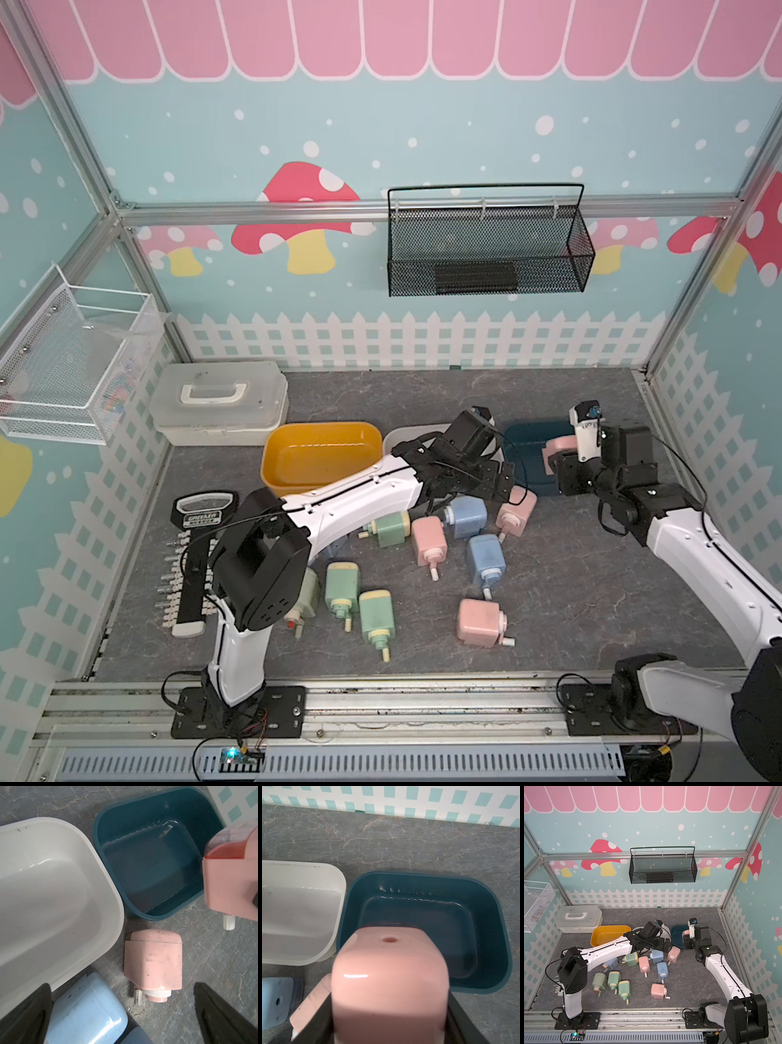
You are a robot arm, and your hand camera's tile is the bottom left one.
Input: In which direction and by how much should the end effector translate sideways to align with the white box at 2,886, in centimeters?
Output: 16.0 to the left
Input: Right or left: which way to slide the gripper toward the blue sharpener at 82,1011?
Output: left
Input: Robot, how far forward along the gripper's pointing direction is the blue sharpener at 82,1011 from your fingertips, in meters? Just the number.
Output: 0.016
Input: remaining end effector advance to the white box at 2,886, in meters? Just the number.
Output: 0.125
